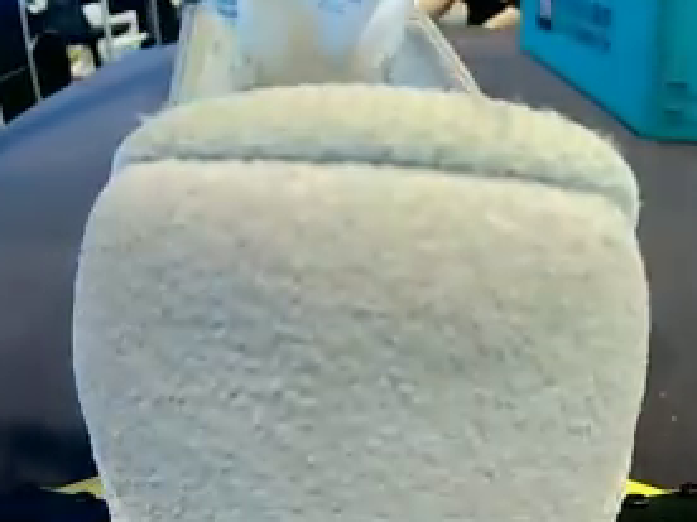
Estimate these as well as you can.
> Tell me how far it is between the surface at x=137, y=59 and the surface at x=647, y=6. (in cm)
Around 73.9 cm.
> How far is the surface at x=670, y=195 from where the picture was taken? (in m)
0.279 m or so.
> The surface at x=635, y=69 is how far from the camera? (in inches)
The surface at x=635, y=69 sits about 14.1 in away.
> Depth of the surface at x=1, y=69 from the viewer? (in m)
2.297 m, roughly.
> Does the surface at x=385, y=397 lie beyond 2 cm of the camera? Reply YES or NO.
YES
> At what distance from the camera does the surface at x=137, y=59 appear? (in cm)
Roughly 77.4 cm.
